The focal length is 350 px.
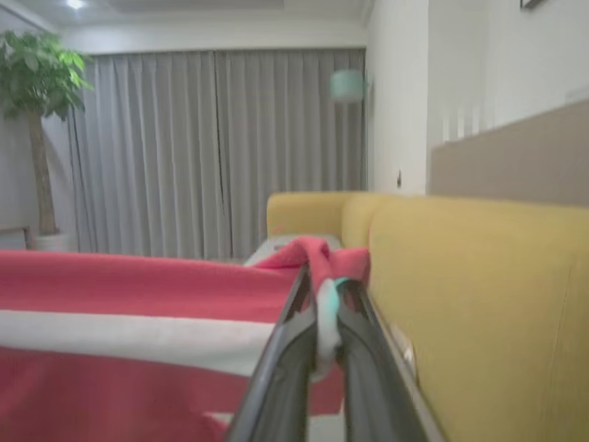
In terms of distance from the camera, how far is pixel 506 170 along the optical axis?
3.057 feet

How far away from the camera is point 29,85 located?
279.9 centimetres

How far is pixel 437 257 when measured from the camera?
62.8cm

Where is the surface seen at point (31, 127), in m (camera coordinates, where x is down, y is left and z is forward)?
(-0.746, 2.105, 2.940)

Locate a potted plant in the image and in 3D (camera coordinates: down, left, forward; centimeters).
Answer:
(33, 73), at (-111.1, 196.6, 277.4)

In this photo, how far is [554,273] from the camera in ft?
1.135

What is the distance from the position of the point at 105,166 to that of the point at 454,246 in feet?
12.417

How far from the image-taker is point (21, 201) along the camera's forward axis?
3046mm

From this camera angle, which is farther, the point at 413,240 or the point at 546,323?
the point at 413,240

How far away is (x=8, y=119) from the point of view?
295.5 centimetres

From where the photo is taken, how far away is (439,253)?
2.050 feet

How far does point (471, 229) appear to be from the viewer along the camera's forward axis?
55.1cm

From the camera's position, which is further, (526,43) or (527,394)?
(526,43)

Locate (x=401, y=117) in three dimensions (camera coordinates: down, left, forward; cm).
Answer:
(-62.5, -64.5, 206.6)

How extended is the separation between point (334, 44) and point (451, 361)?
11.244ft

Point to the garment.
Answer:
[52,291]

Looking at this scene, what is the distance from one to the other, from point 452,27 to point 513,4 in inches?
10.46

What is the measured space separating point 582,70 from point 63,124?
400.1cm

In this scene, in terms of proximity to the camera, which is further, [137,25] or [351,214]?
[137,25]

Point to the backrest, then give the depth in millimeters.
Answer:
(540, 312), 347 millimeters
